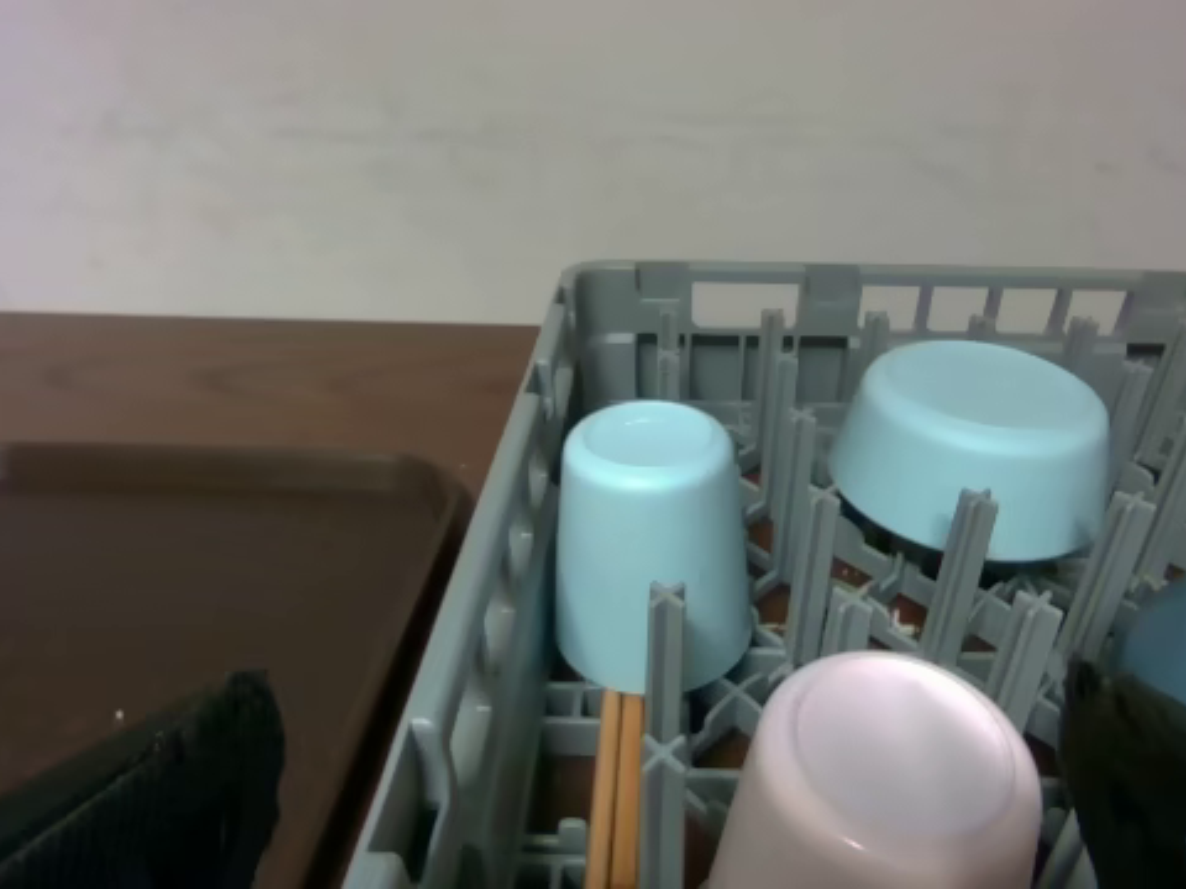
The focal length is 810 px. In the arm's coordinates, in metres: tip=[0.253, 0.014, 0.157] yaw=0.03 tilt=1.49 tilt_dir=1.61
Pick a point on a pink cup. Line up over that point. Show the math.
Pink cup: at (895, 766)
Going straight down, the gripper lands: below the image
Offset right in the image ~ 0.046 m
Offset up in the image ~ 0.040 m
Image right, in the arm's axes = (cos(yaw), sin(yaw)) = (cos(0.03), sin(0.03)) = (1.000, 0.030)
Image up, in the arm's axes = (-sin(yaw), cos(yaw)) = (-0.030, 1.000)
Move = offset right * image right + offset up * image up = 0.046 * (1.000, 0.030) + 0.040 * (-0.030, 1.000) = (0.045, 0.041) m
Goal = tip + move = (0.253, 0.014) + (0.045, 0.041) = (0.298, 0.055) m
Length of the move = sqrt(0.045**2 + 0.041**2) = 0.061 m
Already lined up (within 0.02 m)? 0.061 >= 0.02, so no
